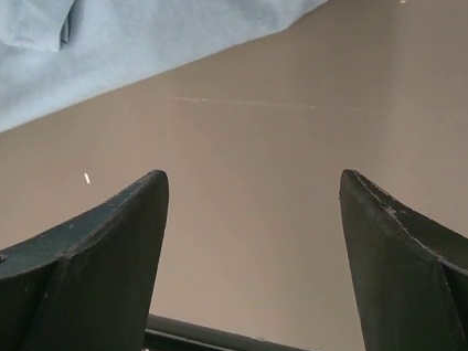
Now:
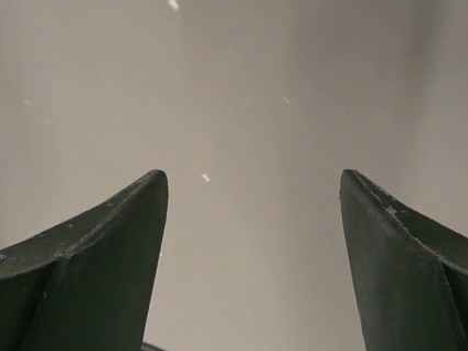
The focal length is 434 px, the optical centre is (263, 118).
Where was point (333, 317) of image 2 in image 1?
[255, 212]
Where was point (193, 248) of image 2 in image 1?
[115, 165]
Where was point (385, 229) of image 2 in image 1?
on the gripper
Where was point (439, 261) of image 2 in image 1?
on the gripper
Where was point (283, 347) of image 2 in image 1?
[213, 263]
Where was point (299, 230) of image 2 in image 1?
[210, 115]
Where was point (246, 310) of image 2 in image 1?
[173, 227]
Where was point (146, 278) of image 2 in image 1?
on the gripper
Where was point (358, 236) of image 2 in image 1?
on the gripper
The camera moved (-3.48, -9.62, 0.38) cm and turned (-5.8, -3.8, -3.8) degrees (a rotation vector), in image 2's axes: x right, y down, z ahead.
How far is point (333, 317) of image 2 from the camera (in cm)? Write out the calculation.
Match in image 1: (255, 212)
Lens distortion: small
Corrected for the turn = (255, 212) rotated by (5.8, 3.8, 3.8) degrees = (279, 167)
Parallax in y = 167 - 317 = -150 px
Pixels from centre = 167 - 118 = 49 px
Depth = (focal length * move down - pixels from centre * move ahead) / parallax = (434 * (-9.62) - 49 * 0.38) / (-150) = (-4175.08 - 18.62) / (-150) = -4193.7 / (-150) = 28.0 cm
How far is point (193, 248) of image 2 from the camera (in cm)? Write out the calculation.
Match in image 1: (115, 165)
Lens distortion: small
Corrected for the turn = (115, 165) rotated by (5.8, 3.8, 3.8) degrees = (146, 112)
Parallax in y = 112 - 248 = -136 px
Pixels from centre = 112 - 118 = -6 px
Depth = (focal length * move down - pixels from centre * move ahead) / parallax = (434 * (-9.62) - (-6) * 0.38) / (-136) = (-4175.08 - (-2.28)) / (-136) = -4172.8 / (-136) = 30.7 cm
